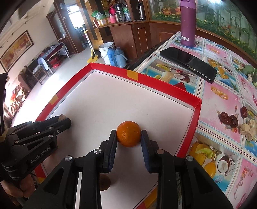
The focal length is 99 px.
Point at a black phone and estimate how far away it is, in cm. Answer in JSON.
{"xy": [188, 63], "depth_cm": 20.0}
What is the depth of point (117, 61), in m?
1.440
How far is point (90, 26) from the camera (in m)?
1.357
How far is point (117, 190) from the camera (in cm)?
9.0
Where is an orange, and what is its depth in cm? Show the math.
Pixel: (128, 136)
Opposite edges: (116, 134), (141, 134)
Apparent size = 141 - 116 = 25 px
True size ~ 2.8 cm
Depth = focal length * true size / apparent size = 99 * 2.8 / 25 = 11.1 cm
